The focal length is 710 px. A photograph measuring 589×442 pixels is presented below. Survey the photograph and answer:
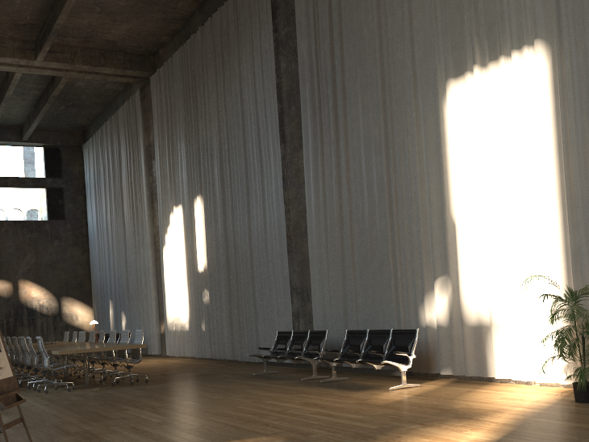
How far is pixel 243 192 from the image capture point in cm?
1679

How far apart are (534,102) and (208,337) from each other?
1131 cm

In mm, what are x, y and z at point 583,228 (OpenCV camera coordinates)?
(3478, 105, 8823)

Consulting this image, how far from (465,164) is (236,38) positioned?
27.0ft

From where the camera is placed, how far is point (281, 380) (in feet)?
39.7

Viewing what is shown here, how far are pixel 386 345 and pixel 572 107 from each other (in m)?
4.14

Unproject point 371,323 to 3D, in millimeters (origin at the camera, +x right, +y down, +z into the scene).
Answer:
(1350, 1799, 12415)

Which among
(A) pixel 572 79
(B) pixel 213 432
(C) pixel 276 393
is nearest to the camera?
(B) pixel 213 432

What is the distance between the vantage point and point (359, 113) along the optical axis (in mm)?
12833

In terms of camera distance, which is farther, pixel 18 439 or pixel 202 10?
pixel 202 10

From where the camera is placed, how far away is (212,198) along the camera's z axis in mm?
18183

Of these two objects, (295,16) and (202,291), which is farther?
(202,291)

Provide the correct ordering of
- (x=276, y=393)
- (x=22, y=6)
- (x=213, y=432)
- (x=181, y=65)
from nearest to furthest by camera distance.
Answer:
(x=213, y=432)
(x=276, y=393)
(x=22, y=6)
(x=181, y=65)

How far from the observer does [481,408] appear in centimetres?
777

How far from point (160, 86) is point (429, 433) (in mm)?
17064

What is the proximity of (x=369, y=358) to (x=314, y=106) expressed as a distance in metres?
5.46

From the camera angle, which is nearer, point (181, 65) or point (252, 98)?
point (252, 98)

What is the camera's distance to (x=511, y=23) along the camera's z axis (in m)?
9.89

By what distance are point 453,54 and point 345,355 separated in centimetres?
486

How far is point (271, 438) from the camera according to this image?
658 centimetres

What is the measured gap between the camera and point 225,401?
381 inches

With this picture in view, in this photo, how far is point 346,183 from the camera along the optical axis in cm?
1304

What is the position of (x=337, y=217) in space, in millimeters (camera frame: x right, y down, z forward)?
(792, -47, 13273)
